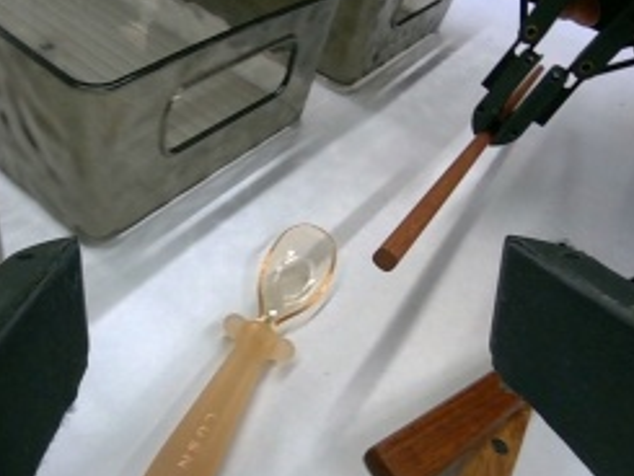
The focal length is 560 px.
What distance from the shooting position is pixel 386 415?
205 mm

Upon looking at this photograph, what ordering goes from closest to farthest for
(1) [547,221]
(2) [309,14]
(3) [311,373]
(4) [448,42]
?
(3) [311,373], (2) [309,14], (1) [547,221], (4) [448,42]

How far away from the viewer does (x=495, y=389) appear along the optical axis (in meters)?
0.198

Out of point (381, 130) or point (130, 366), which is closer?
point (130, 366)

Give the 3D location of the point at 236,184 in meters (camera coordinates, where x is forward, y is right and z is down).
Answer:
(0.264, -0.039, -0.025)

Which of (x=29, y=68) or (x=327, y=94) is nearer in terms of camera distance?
(x=29, y=68)

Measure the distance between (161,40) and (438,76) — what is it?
185mm

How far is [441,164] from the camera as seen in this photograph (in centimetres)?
32.0

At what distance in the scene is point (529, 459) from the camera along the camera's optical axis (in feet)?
0.690

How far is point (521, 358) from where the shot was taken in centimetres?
9.6

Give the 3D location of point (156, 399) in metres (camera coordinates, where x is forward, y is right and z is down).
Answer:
(0.183, -0.054, 0.054)

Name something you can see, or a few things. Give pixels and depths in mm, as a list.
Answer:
- held chopstick [441,195]: 217 mm
- amber plastic spoon [254,371]: 194 mm

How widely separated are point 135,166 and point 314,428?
0.114 m

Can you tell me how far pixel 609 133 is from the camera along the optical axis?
394 mm

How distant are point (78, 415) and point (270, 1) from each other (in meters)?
0.220

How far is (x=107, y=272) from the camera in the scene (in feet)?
0.691

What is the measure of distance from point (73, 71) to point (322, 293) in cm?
18.1

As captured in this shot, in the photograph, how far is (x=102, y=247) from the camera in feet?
0.715
